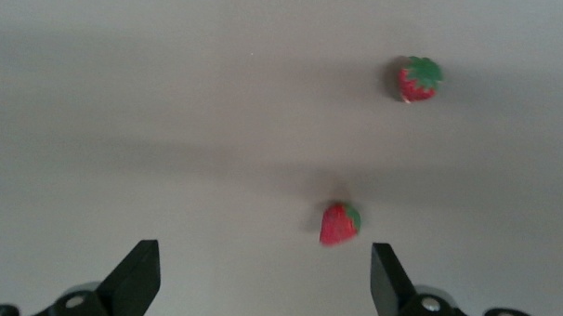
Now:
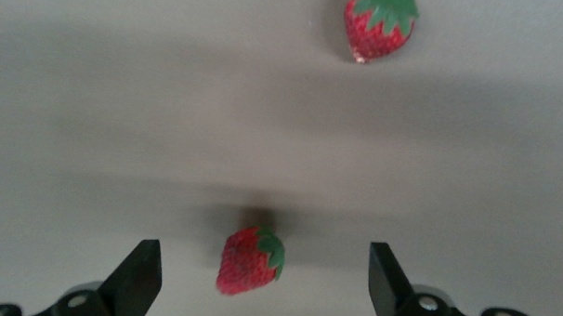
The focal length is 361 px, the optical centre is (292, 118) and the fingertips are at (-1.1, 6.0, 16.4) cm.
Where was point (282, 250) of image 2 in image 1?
[359, 217]
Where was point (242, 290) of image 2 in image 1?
[336, 243]
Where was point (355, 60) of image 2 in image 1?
[404, 101]
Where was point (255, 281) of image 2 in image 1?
[344, 236]
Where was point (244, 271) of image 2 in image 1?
[338, 230]
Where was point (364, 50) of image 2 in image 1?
[411, 98]
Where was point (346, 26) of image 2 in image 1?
[400, 83]
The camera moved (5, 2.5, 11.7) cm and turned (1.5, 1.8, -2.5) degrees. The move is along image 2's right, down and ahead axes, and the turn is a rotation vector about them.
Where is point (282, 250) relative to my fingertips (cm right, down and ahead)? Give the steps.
In image 1: (359, 217)
Lens distortion: small
Corrected for the turn = (359, 217) rotated by (-1.5, -1.8, 2.5) degrees = (343, 229)
Disparity in x = 343 − 282 = 61 px
Pixels from centre = 343 − 292 = 51 px
Depth = (focal length × move right − pixels from centre × move ahead) / disparity = (361 × 5 − 51 × 11.7) / 61 = (1805 − 596.7) / 61 = 1208.3 / 61 = 19.8 cm
Right of the camera = (x − centre x) × depth / focal length = (282 − 292) × 19.8 / 361 = -0.5 cm
Down from the camera = (y − centre y) × depth / focal length = (250 − 118) × 19.8 / 361 = 7.2 cm
From the fingertips = (right, down, depth) − fingertips = (-0.5, 7.2, 19.8) − (-1.1, 6.0, 16.4) = (0.6, 1.2, 3.4) cm
If I closed now, would that point be between the fingertips? no
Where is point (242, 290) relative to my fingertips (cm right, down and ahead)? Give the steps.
In image 1: (336, 243)
Lens distortion: small
Corrected for the turn = (336, 243) rotated by (-1.5, -1.8, 2.5) degrees = (319, 255)
Disparity in x = 319 − 242 = 77 px
Pixels from centre = 319 − 292 = 27 px
Depth = (focal length × move right − pixels from centre × move ahead) / disparity = (361 × 5 − 27 × 11.7) / 77 = (1805 − 315.9) / 77 = 1489.1 / 77 = 19.3 cm
Right of the camera = (x − centre x) × depth / focal length = (242 − 292) × 19.3 / 361 = -2.7 cm
Down from the camera = (y − centre y) × depth / focal length = (290 − 118) × 19.3 / 361 = 9.2 cm
From the fingertips = (right, down, depth) − fingertips = (-2.7, 9.2, 19.3) − (-1.1, 6.0, 16.4) = (-1.6, 3.2, 2.9) cm
If I closed now, would that point be between the fingertips? no
